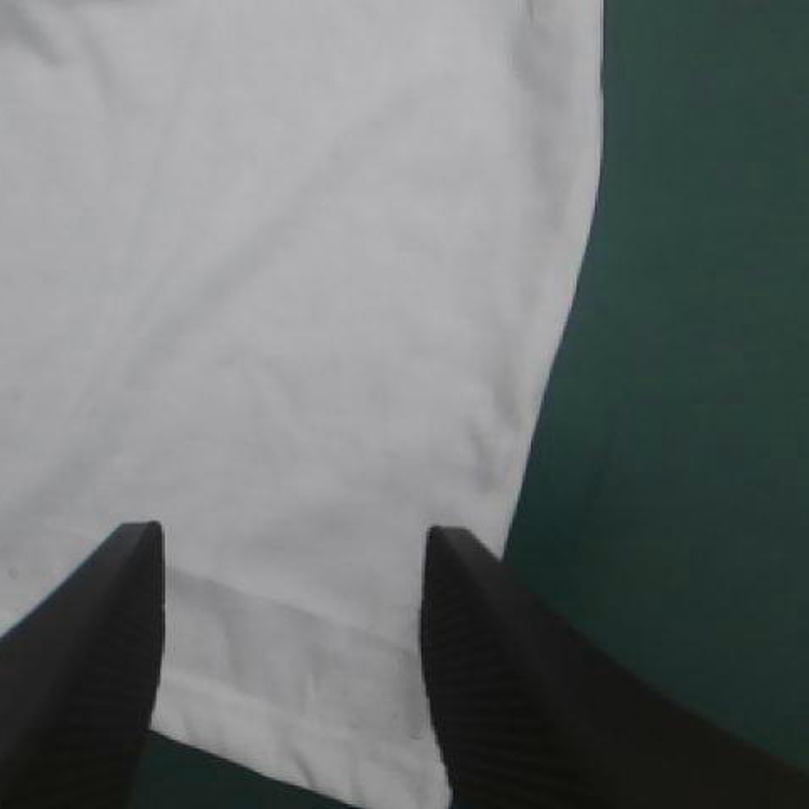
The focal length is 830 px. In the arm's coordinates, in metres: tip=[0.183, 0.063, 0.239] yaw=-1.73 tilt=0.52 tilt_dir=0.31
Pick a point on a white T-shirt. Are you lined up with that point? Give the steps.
White T-shirt: at (211, 268)
Spot straight below the gripper: (401, 510)
Error right in the image ~ -0.068 m
Error up in the image ~ 0.081 m
Image right, in the arm's axes = (cos(yaw), sin(yaw)) = (cos(-1.73), sin(-1.73)) = (-0.159, -0.987)
Image up, in the arm's axes = (-sin(yaw), cos(yaw)) = (0.987, -0.159)
Move = error right * image right + error up * image up = -0.068 * (-0.159, -0.987) + 0.081 * (0.987, -0.159) = (0.091, 0.054) m
New position = tip + move = (0.183, 0.063) + (0.091, 0.054) = (0.274, 0.117) m
Length of the move = sqrt(0.091**2 + 0.054**2) = 0.106 m
Lined up (within 0.02 m)? 0.106 >= 0.02, so no
